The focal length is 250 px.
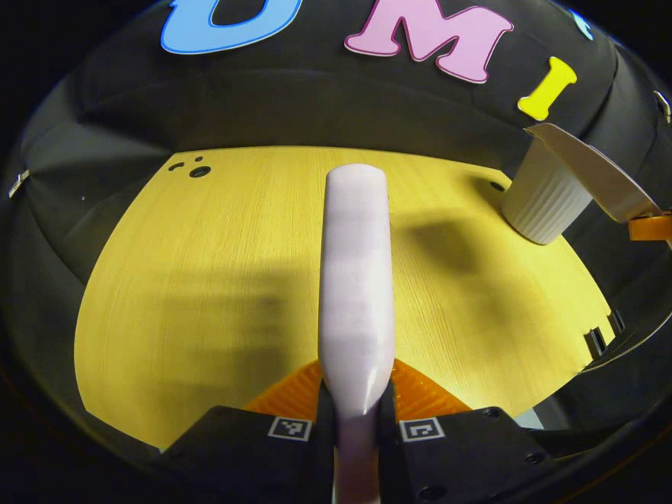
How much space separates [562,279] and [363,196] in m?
0.575

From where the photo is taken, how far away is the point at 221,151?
57.1cm

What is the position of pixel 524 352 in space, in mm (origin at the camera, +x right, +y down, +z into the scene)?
(297, 186, 271)

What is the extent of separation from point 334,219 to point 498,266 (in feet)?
1.330

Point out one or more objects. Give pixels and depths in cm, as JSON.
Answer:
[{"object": "desk", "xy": [209, 273], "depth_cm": 32.0}, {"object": "broom", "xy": [355, 273], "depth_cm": 11.8}]

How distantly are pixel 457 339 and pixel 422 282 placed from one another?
0.113 metres

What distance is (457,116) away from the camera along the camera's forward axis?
0.511 m

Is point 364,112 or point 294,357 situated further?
point 364,112

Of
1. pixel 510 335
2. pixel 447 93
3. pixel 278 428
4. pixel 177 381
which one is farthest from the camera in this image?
pixel 447 93

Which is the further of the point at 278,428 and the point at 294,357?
the point at 294,357

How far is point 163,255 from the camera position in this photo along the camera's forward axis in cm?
32.9

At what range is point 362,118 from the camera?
0.529 meters

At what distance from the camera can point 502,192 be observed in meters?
0.596

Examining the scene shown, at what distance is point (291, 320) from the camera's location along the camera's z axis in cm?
29.0

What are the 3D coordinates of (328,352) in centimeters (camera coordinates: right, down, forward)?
(-0.4, 5.3, 10.6)

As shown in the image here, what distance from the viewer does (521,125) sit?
19.52 inches

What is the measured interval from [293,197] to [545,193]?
0.546 metres

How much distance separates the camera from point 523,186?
43.3 cm
